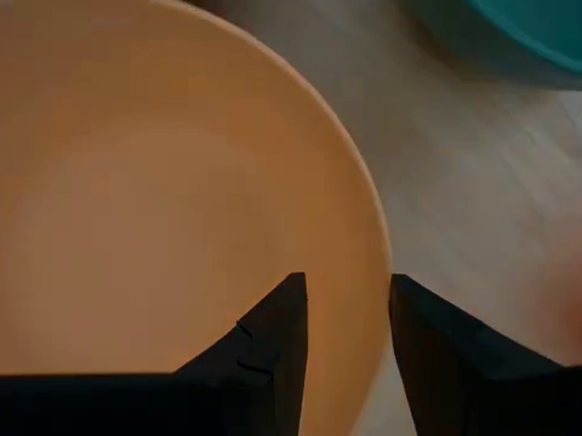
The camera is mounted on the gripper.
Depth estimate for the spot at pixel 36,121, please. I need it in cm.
~14.2 cm
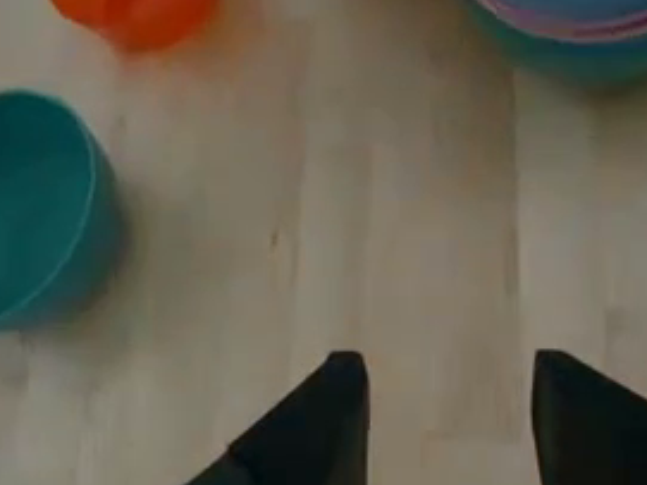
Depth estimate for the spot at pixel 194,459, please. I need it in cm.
~44.5 cm
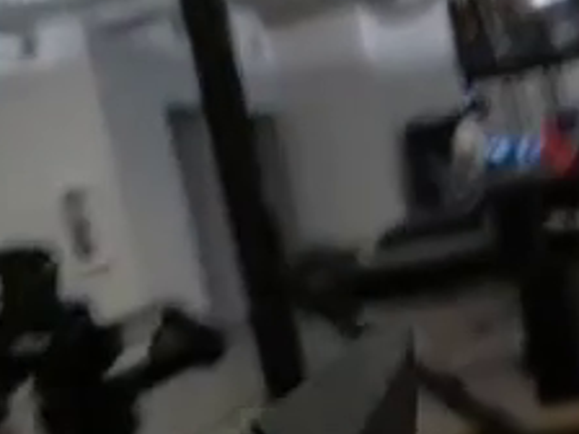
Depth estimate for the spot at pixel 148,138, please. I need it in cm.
~557.8 cm
